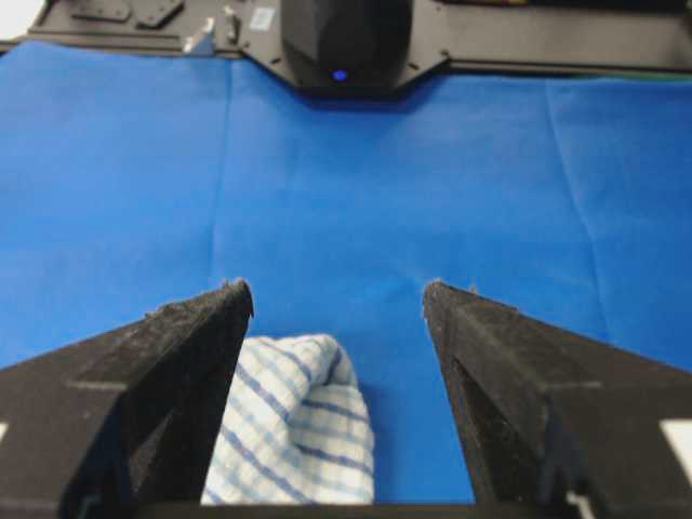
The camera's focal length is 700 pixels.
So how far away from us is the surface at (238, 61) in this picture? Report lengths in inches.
26.3 in

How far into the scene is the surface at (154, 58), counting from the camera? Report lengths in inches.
26.3 in

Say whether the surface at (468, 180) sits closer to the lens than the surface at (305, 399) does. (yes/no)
no

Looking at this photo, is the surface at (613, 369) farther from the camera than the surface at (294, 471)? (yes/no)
no

